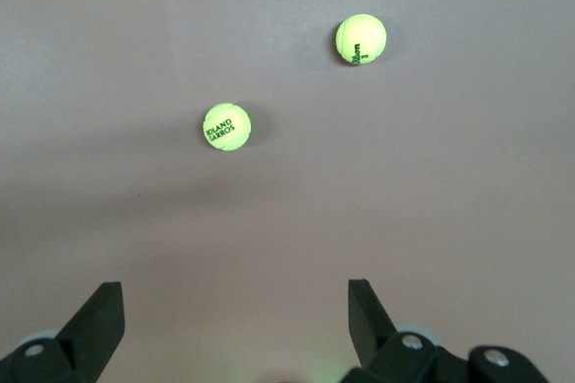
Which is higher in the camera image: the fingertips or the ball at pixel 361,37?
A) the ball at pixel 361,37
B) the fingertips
A)

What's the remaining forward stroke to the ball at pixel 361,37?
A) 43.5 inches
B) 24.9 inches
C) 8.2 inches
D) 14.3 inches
D)

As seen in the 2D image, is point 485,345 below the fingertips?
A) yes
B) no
A)

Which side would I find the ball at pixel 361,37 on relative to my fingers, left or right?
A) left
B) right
B)

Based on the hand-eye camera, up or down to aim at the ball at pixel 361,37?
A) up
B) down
A)

